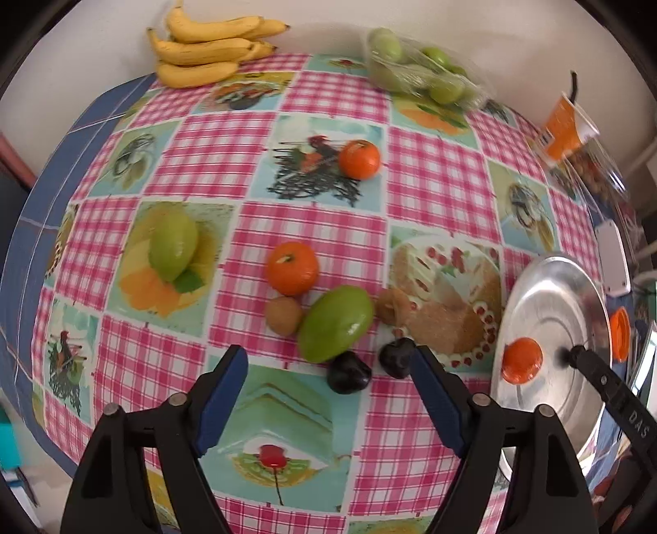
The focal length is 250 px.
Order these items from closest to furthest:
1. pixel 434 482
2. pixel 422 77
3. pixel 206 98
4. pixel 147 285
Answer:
pixel 434 482
pixel 147 285
pixel 422 77
pixel 206 98

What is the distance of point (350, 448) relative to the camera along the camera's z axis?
151mm

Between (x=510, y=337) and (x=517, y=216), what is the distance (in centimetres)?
13.7

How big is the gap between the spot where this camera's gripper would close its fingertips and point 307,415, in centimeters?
6.4

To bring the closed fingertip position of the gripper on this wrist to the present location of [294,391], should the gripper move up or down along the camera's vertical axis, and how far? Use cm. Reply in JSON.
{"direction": "down", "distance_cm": 4.1}

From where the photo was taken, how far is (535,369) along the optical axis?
0.14 meters

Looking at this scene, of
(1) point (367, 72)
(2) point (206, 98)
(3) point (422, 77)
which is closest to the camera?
(3) point (422, 77)

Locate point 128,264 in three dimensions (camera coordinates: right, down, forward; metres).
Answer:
(-0.183, -0.017, 0.180)

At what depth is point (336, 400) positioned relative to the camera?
6.36 inches

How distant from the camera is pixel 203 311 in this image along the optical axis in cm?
17.4

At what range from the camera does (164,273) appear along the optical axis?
0.528ft

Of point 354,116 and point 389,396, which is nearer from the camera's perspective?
point 389,396

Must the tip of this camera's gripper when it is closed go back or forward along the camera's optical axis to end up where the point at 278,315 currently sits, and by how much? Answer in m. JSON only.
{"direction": "forward", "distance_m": 0.025}

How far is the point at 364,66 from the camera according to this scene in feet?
0.92

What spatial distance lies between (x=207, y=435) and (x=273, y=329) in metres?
0.10

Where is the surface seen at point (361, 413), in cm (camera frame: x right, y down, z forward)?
(2.4, 9.2, 15.9)

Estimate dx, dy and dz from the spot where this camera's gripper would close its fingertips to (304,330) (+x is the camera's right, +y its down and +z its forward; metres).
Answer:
(-0.014, -0.005, 0.020)

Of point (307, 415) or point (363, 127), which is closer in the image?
point (307, 415)

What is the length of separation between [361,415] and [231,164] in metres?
0.24

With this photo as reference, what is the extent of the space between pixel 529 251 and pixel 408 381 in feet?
0.63

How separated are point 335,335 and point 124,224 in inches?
9.21

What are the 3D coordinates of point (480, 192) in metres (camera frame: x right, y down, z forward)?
(0.161, -0.095, 0.218)

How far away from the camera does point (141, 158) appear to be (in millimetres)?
213

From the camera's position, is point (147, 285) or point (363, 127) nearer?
point (147, 285)

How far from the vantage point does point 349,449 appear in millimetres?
150

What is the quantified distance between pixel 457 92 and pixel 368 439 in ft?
1.28

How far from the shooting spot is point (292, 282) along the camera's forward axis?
158mm
